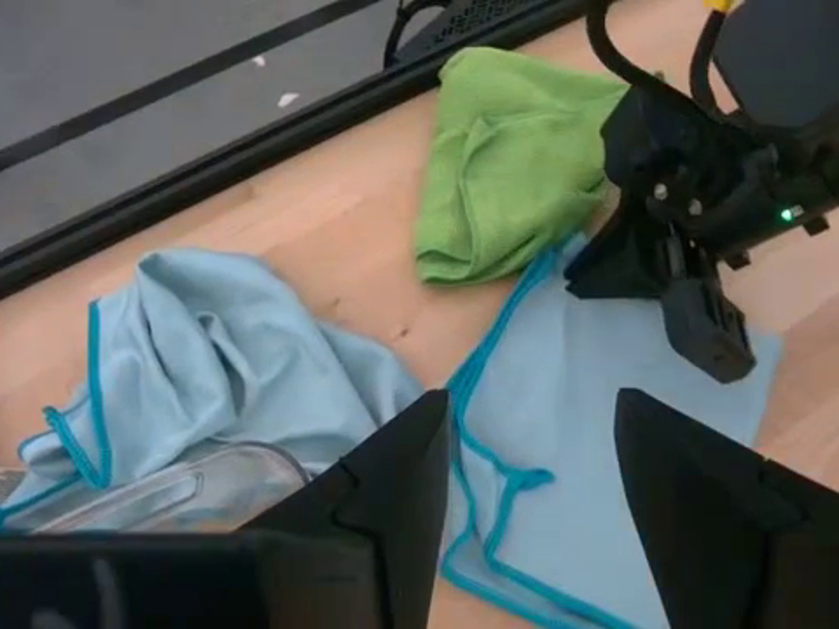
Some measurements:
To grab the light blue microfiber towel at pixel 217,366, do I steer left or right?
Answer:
left
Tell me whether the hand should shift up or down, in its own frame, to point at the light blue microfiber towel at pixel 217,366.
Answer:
down
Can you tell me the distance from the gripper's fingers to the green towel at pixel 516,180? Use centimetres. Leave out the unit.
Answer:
29.4
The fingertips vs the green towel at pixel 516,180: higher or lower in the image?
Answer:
lower
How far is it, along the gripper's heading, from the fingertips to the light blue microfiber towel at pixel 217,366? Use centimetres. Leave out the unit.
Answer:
19.5
